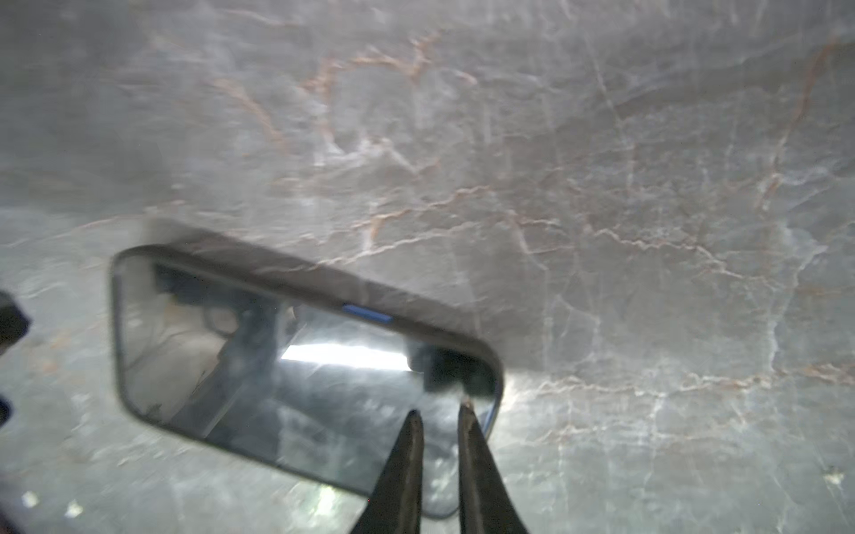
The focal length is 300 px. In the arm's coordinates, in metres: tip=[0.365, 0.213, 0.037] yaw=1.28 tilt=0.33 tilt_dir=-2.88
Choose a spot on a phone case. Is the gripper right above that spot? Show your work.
Phone case: at (116, 333)
Where the gripper would land: (443, 391)
Offset right in the picture ≈ -0.145 m
Offset up in the picture ≈ 0.012 m
Picture right, in the arm's axes = (cos(yaw), sin(yaw)) = (cos(1.28), sin(1.28)) = (0.287, 0.958)
Picture up, in the arm's axes = (-sin(yaw), cos(yaw)) = (-0.958, 0.287)
Move = offset right * picture right + offset up * picture up = -0.145 * (0.287, 0.958) + 0.012 * (-0.958, 0.287) = (-0.053, -0.135) m
New position = tip + move = (0.365, 0.213) + (-0.053, -0.135) = (0.312, 0.078) m
Length of the move = sqrt((-0.053)^2 + (-0.135)^2) = 0.145 m
Lined up (within 0.02 m)? 0.145 >= 0.02, so no
